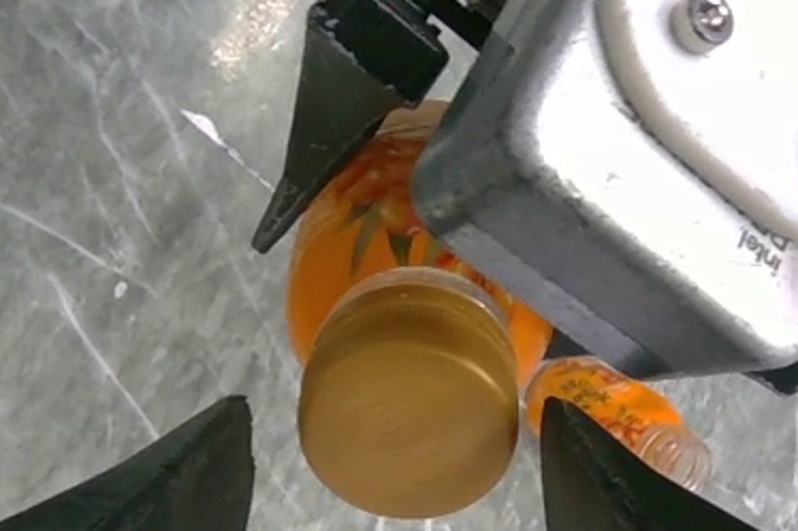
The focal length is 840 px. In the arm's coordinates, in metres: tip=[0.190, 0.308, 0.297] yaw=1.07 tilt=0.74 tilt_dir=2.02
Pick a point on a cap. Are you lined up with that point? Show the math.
Cap: pixel (410, 406)
Where the gripper would land if lowered straight down: (393, 419)
Gap right in the picture ≈ 0.000 m
Gap up in the picture ≈ 0.004 m
Picture right, in the arm's axes = (cos(yaw), sin(yaw)) = (cos(1.07), sin(1.07)) = (0.480, 0.877)
Picture up, in the arm's axes = (-sin(yaw), cos(yaw)) = (-0.877, 0.480)
Move = gap right × picture right + gap up × picture up = 0.000 × (0.480, 0.877) + 0.004 × (-0.877, 0.480) = (-0.004, 0.002) m
New position = tip + move = (0.190, 0.308) + (-0.004, 0.002) = (0.186, 0.310) m
Distance to move = √((-0.004)² + 0.002²) = 0.004 m
Lined up (within 0.02 m)? 0.004 < 0.02, so yes
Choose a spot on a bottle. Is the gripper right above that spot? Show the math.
Bottle: pixel (419, 357)
Where the gripper would land if lowered straight down: (393, 419)
Gap right in the picture ≈ 0.001 m
Gap up in the picture ≈ 0.013 m
Picture right, in the arm's axes = (cos(yaw), sin(yaw)) = (cos(1.07), sin(1.07)) = (0.480, 0.877)
Picture up, in the arm's axes = (-sin(yaw), cos(yaw)) = (-0.877, 0.480)
Move = gap right × picture right + gap up × picture up = 0.001 × (0.480, 0.877) + 0.013 × (-0.877, 0.480) = (-0.011, 0.007) m
New position = tip + move = (0.190, 0.308) + (-0.011, 0.007) = (0.179, 0.315) m
Distance to move = √((-0.011)² + 0.007²) = 0.013 m
Lined up (within 0.02 m)? 0.013 < 0.02, so yes
